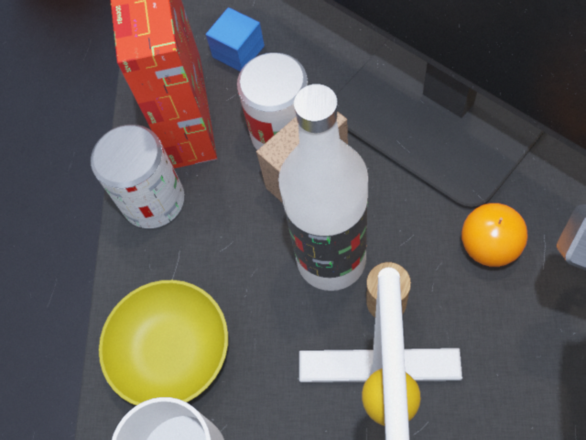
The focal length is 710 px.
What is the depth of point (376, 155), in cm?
82.1
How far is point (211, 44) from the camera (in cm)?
86.9
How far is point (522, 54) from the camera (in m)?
0.65
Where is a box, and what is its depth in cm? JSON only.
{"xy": [165, 76], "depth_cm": 68.2}
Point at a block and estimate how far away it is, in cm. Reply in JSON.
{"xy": [235, 39], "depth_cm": 84.8}
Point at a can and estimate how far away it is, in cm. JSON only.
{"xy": [138, 175], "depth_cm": 71.0}
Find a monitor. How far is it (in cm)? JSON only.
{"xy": [461, 59], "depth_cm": 71.9}
